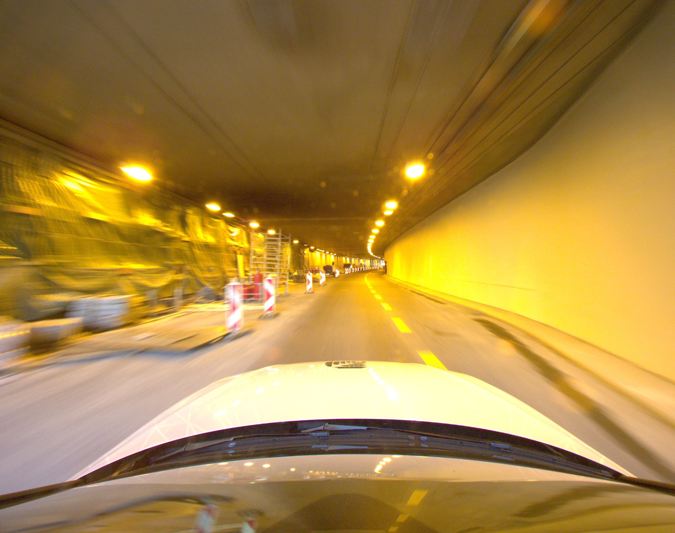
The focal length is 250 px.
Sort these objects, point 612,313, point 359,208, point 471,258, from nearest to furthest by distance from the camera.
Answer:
1. point 612,313
2. point 471,258
3. point 359,208

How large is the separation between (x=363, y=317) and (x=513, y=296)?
442 centimetres

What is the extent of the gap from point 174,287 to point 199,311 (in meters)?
1.75

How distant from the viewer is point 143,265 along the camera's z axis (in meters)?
8.58

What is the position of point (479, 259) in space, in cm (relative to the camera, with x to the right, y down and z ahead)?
(508, -19, 938)

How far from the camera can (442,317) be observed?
741 cm

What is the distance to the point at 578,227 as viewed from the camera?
15.2ft

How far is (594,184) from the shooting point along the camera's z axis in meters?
4.19

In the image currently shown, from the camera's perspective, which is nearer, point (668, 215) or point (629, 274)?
point (668, 215)

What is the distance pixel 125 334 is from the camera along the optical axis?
527cm

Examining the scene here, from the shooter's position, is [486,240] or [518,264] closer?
[518,264]

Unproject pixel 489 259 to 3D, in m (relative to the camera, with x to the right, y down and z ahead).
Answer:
(5.05, -0.19, 8.65)

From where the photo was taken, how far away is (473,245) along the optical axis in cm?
979

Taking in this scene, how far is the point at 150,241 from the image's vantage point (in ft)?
29.1

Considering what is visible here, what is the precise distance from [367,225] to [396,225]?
2086mm

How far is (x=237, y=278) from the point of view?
1521 centimetres

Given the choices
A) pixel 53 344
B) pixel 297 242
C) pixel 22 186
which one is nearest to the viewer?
pixel 53 344

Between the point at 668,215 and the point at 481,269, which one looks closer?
the point at 668,215

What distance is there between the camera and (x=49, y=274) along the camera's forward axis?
18.9ft

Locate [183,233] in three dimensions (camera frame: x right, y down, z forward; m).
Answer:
(-6.64, -1.33, 10.60)

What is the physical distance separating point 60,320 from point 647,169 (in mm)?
10014

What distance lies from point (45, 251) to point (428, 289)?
48.9 feet

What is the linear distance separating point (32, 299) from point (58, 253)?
121 cm
